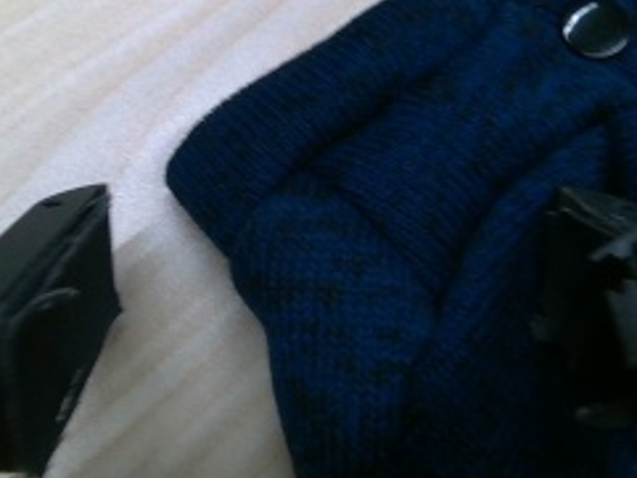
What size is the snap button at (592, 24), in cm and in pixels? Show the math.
Actual size ≈ 1.1 cm
Edges: (576, 8), (619, 51)
Apparent size = sqrt((619 - 576)^2 + (51 - 8)^2) = 61 px
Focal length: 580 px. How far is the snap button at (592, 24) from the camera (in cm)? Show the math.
Depth = focal length * actual size / apparent size = 580 * 1.1 / 61 = 10.5 cm
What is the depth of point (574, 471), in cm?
7.1
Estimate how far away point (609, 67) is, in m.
0.103
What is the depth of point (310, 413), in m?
0.080
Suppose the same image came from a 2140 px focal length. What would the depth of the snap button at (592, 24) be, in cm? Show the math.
Depth = focal length * actual size / apparent size = 2140 * 1.1 / 61 = 38.6 cm
